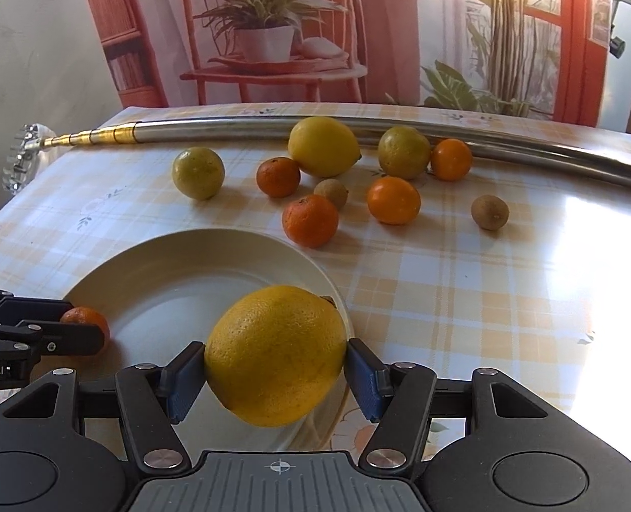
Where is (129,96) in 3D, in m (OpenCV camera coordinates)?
(-0.542, -0.479, 0.965)

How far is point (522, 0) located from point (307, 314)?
72.5 cm

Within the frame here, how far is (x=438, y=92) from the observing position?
708 mm

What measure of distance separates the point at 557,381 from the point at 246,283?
8.07 inches

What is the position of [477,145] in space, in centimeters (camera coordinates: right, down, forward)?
(15.9, -10.6, 33.5)

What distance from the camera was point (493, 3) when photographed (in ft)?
1.737

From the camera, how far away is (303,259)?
0.227 m

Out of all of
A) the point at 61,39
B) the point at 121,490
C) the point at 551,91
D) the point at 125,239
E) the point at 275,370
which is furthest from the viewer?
the point at 61,39

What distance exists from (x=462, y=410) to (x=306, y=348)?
5.3 centimetres

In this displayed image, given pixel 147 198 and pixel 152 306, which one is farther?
pixel 147 198

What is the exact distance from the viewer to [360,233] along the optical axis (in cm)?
28.5

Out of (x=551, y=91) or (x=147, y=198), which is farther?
(x=551, y=91)

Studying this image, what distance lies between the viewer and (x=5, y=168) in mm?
596

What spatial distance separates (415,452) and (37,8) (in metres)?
1.518

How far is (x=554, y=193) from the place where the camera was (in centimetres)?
30.0

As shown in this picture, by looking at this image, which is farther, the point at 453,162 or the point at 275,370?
the point at 453,162

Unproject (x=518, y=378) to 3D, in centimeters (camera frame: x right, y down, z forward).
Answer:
(11.6, 6.7, 18.4)

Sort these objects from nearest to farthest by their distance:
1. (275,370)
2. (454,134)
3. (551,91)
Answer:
(275,370), (454,134), (551,91)

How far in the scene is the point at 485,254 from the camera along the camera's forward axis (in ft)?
0.836

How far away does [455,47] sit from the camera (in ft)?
2.057

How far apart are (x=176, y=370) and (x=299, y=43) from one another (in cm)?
79.9

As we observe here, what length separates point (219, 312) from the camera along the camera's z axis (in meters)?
0.232

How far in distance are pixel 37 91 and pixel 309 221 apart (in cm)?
136.4
